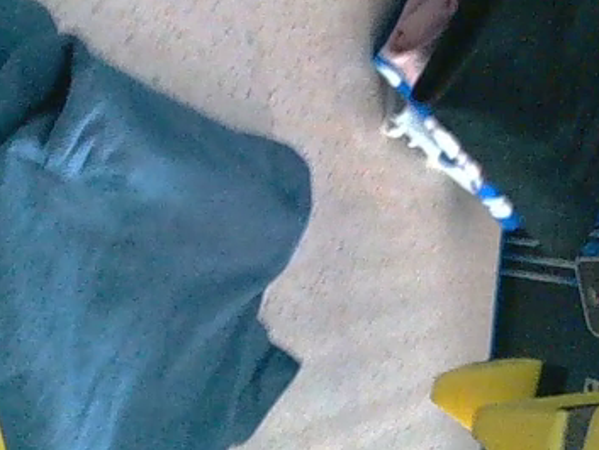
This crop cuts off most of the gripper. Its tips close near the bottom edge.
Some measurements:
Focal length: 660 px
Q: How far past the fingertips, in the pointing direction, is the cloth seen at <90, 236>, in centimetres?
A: 15.8 centimetres
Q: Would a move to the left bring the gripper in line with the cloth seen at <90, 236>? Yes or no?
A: Yes
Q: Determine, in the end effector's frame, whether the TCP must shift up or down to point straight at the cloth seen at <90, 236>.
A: Down
